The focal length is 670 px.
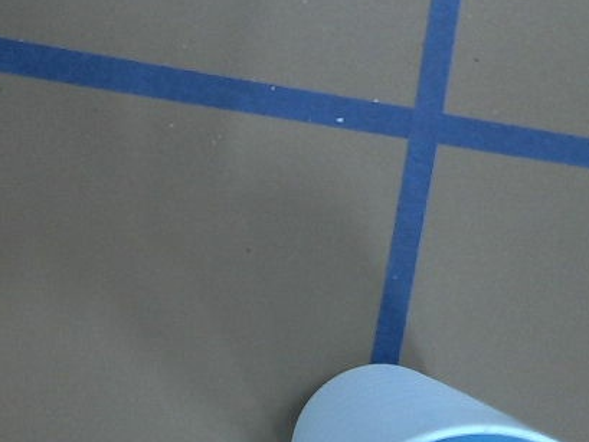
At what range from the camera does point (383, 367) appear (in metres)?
0.22

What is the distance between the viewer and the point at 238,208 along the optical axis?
0.696ft

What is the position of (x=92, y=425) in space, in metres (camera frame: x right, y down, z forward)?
(-0.065, 0.066, 0.212)

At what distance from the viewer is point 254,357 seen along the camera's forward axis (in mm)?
220

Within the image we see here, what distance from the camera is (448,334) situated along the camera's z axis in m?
0.23

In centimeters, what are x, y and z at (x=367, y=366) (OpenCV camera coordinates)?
(2.4, 4.9, 22.6)

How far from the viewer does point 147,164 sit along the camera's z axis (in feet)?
0.67

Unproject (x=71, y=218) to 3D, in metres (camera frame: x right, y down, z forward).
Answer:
(-0.069, -0.001, 0.202)

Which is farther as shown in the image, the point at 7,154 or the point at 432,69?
the point at 432,69

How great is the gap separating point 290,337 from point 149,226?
5.9 centimetres

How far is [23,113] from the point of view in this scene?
195mm

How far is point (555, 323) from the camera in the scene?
0.24 m

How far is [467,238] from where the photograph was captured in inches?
9.00

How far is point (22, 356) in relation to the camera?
0.672 feet

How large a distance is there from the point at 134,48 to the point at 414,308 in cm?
12.4

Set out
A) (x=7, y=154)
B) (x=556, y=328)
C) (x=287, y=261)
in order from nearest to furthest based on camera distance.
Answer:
1. (x=7, y=154)
2. (x=287, y=261)
3. (x=556, y=328)

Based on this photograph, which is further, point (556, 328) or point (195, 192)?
point (556, 328)

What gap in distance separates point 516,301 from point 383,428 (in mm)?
86

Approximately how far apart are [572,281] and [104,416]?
6.49 inches

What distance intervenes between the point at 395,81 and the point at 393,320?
7.9 cm

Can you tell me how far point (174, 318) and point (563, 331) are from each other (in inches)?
5.33

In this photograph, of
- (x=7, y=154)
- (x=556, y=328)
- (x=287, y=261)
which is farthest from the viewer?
(x=556, y=328)

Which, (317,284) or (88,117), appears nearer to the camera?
(88,117)
